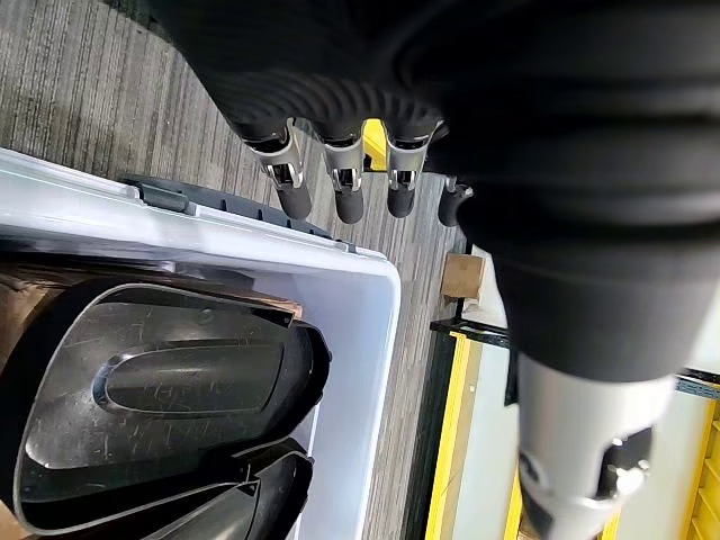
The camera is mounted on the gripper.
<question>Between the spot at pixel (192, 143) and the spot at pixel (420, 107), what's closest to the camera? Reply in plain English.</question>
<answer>Between the spot at pixel (192, 143) and the spot at pixel (420, 107), the one closer to the camera is the spot at pixel (420, 107).</answer>
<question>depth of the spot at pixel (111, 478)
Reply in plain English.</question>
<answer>From the viewpoint of this photo, the spot at pixel (111, 478) is 20.1 cm away.</answer>
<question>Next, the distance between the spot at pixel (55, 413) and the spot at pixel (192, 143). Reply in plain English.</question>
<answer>Measured point to point, the spot at pixel (55, 413) and the spot at pixel (192, 143) are 53.0 cm apart.</answer>
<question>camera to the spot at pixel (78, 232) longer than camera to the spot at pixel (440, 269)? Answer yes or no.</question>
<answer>No</answer>
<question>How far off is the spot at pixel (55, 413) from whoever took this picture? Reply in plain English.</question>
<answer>The picture puts the spot at pixel (55, 413) at a depth of 17.2 cm.</answer>
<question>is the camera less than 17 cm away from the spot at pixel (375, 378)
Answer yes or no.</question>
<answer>No</answer>
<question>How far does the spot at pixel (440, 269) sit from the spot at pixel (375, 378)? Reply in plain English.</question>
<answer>A string stretched from the spot at pixel (375, 378) to the spot at pixel (440, 269) would measure 134.4 cm.</answer>
